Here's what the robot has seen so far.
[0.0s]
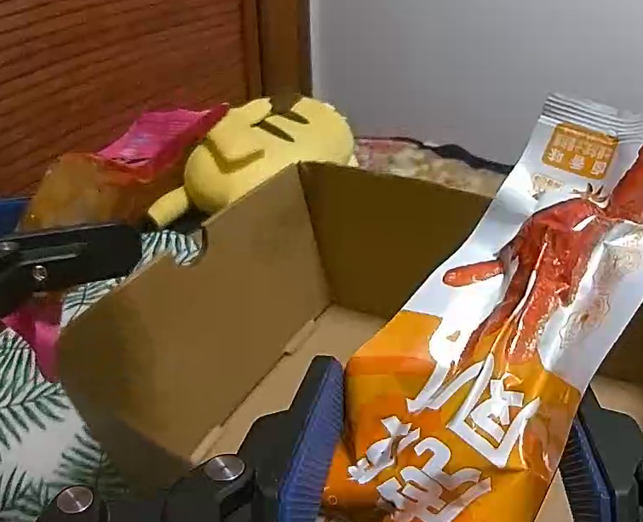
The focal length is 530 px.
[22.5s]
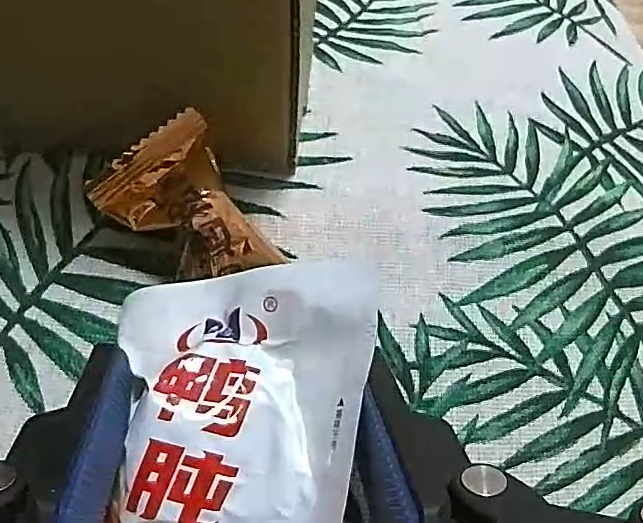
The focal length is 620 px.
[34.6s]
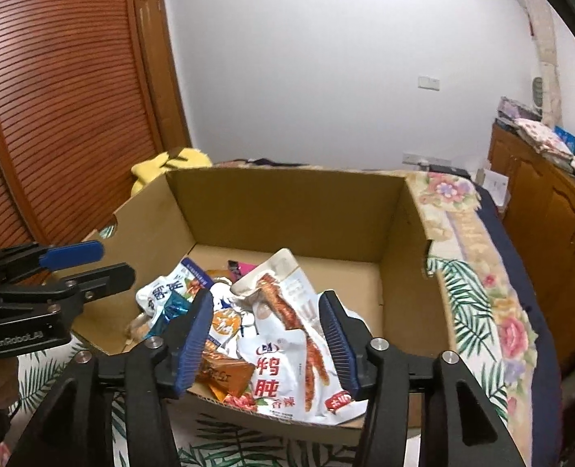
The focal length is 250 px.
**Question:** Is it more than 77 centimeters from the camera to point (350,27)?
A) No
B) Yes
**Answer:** B) Yes

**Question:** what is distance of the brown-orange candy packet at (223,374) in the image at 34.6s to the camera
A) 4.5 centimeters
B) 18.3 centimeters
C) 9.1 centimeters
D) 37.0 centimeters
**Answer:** B) 18.3 centimeters

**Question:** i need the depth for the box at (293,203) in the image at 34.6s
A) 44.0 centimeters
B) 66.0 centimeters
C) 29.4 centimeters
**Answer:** C) 29.4 centimeters

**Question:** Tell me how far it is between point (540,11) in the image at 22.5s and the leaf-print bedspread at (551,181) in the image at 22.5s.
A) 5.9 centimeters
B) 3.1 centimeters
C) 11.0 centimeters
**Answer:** C) 11.0 centimeters

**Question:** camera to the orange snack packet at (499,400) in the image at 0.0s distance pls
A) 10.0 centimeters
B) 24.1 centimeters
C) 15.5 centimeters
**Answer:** A) 10.0 centimeters

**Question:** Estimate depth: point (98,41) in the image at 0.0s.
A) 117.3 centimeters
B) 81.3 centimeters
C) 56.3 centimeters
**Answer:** B) 81.3 centimeters

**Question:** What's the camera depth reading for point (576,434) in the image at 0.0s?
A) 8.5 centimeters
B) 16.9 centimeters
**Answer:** A) 8.5 centimeters

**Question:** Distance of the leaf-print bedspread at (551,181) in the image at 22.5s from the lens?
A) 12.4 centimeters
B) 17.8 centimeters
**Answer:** B) 17.8 centimeters

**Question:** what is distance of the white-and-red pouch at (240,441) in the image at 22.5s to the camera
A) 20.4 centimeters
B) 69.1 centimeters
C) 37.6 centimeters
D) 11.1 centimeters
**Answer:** D) 11.1 centimeters

